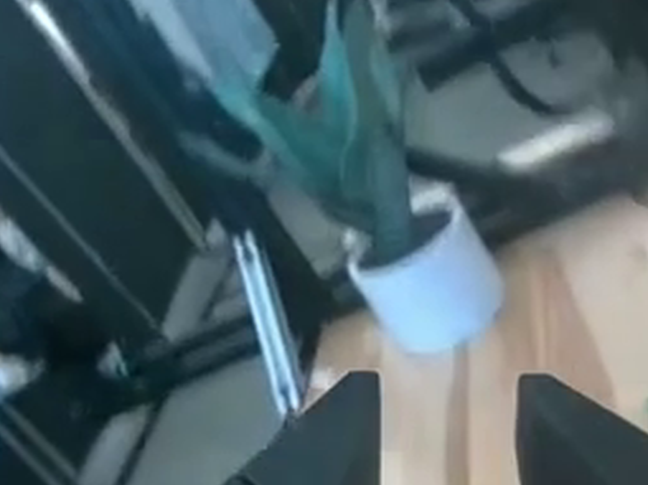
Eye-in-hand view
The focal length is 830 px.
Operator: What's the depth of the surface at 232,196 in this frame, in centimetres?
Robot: 67.6cm.
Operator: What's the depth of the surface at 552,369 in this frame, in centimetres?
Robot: 50.2cm.
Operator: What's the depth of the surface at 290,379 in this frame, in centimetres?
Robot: 65.1cm.
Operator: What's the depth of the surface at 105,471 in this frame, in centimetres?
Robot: 272.2cm.
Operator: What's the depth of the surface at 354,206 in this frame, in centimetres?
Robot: 57.1cm.
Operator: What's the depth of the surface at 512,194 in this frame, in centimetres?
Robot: 65.6cm.
